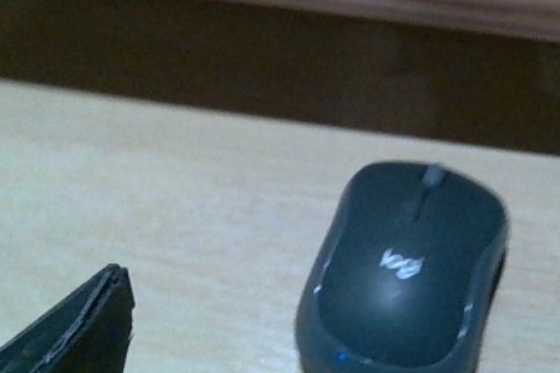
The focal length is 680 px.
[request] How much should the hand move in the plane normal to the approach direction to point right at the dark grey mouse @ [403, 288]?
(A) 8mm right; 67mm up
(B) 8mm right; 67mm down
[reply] (B)
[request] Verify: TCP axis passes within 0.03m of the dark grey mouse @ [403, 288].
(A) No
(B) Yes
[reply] (A)
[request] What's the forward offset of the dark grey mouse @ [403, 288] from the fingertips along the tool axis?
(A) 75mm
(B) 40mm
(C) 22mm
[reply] (A)
